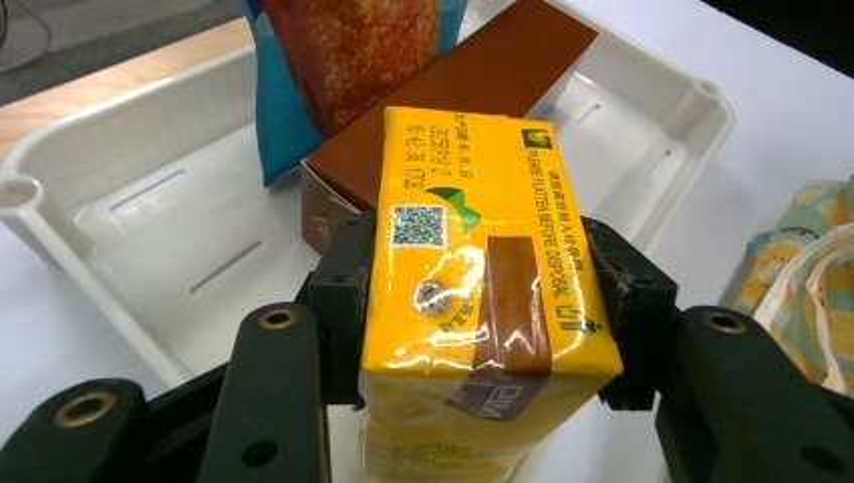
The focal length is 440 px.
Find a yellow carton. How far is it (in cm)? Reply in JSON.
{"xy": [490, 357], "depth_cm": 6.6}
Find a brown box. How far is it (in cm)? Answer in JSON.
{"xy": [502, 75], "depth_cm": 20.2}
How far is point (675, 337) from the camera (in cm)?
7.1
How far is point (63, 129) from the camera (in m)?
0.162
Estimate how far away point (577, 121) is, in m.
0.285
